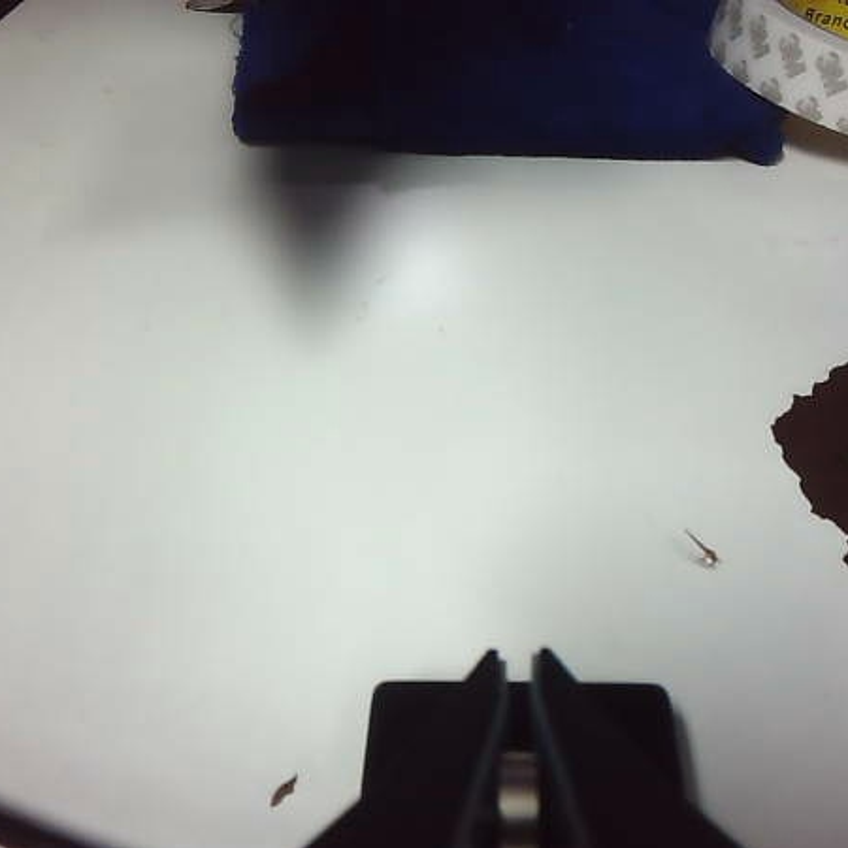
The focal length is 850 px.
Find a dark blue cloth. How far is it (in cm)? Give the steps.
Position in the image: (436, 76)
Edge pixels: (238, 67), (734, 81)
Span in the image = √((734 - 238)² + (81 - 67)²) = 496 px
Real span ≈ 18.9 cm
Depth = focal length × real span / span in the image = 850 × 18.9 / 496 = 32.4 cm
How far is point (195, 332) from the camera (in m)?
0.234
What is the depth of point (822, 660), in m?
0.171
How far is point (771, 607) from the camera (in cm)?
17.9
